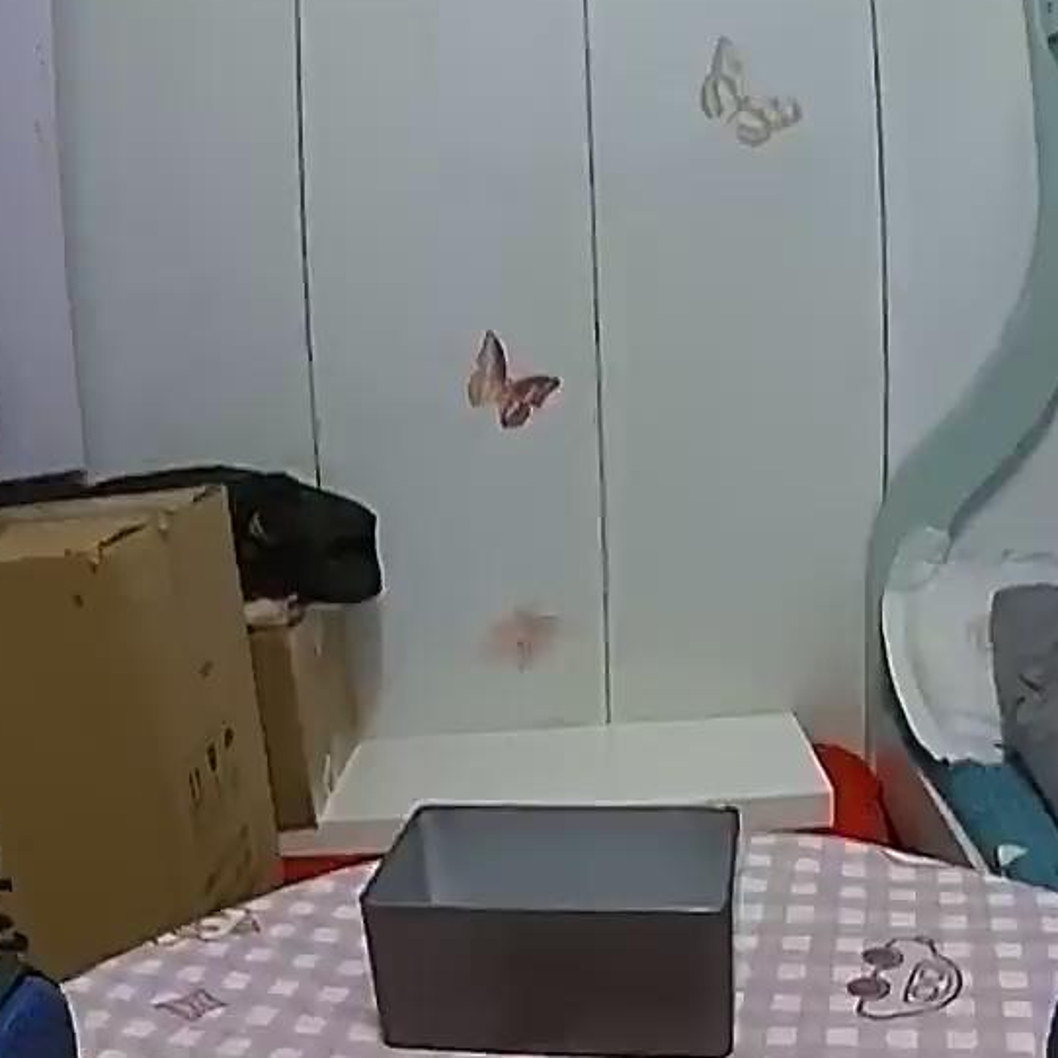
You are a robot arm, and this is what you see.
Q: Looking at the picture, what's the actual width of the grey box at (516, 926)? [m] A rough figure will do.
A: I'd put it at 0.14 meters.
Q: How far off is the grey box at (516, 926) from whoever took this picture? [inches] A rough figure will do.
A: That's 17 inches.
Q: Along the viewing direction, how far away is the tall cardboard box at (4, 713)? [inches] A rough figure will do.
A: Its depth is about 39 inches.
